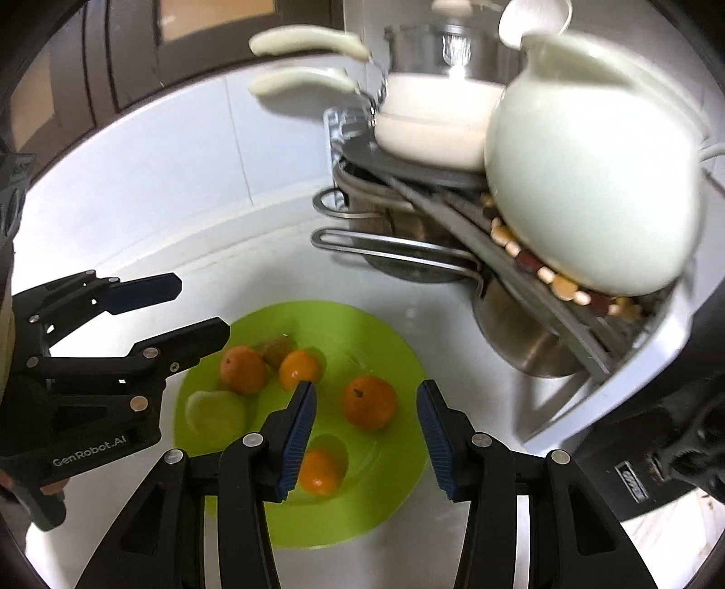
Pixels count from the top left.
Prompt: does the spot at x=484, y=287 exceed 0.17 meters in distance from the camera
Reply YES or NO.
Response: YES

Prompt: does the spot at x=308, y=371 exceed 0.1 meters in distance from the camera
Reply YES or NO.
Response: YES

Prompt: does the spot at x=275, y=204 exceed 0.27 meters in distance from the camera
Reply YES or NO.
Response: YES

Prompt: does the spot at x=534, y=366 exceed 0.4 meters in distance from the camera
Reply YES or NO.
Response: NO

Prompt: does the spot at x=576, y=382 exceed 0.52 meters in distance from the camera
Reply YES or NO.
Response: NO

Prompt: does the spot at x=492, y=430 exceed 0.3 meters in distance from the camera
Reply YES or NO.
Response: NO

